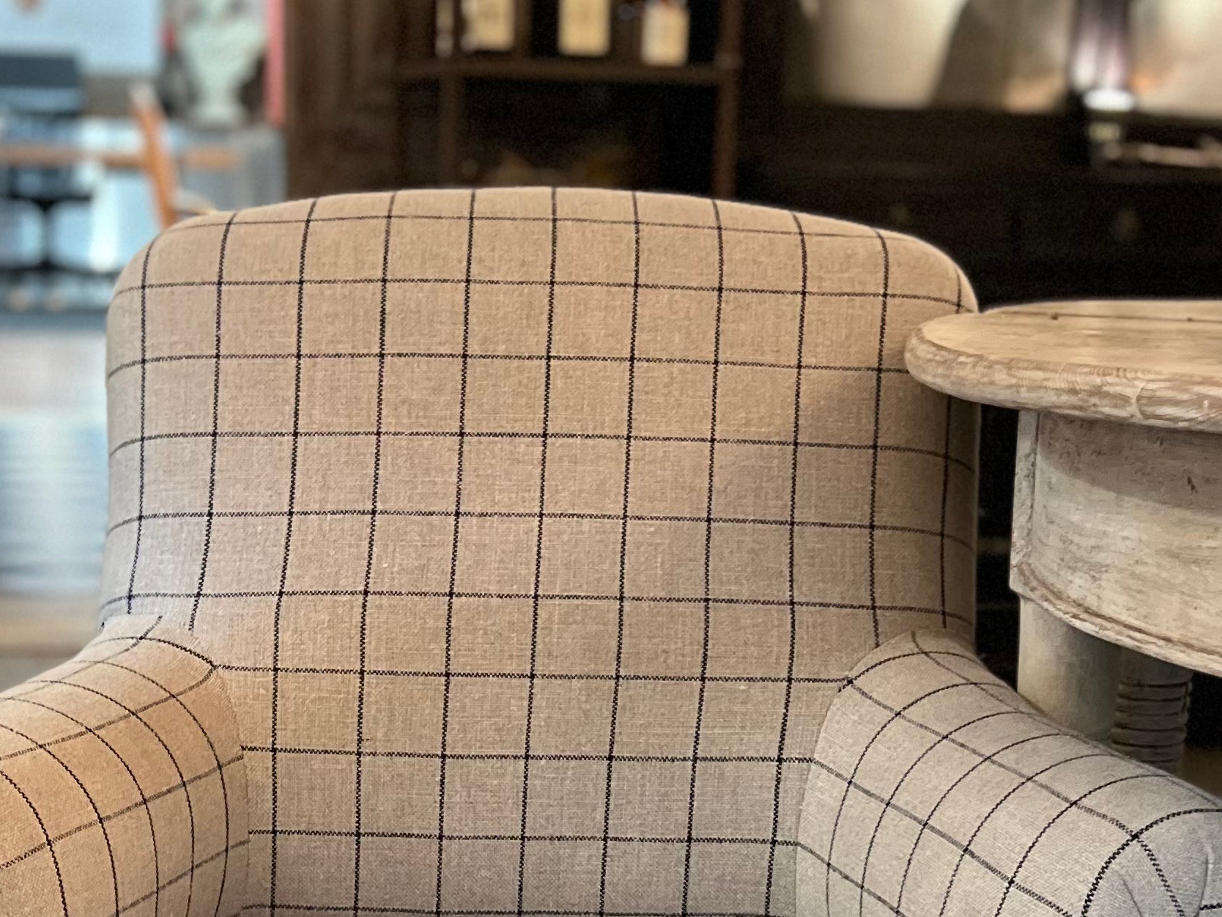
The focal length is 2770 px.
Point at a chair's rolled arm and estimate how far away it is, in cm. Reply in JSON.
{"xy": [1027, 914], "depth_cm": 136.9}
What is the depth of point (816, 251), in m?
1.73
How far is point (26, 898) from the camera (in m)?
1.39
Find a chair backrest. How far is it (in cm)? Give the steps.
Pixel: (531, 532)
Endpoints: (111, 520), (968, 550)
Size in pixels = √((968 - 111)² + (550 - 520)²) = 858 px
Actual size ≈ 52.8 cm
Depth = focal length · actual size / size in pixels = 2770 · 52.8 / 858 = 170.5 cm
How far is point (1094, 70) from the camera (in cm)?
351.6
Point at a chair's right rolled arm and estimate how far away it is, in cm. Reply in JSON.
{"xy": [23, 881], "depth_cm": 139.1}
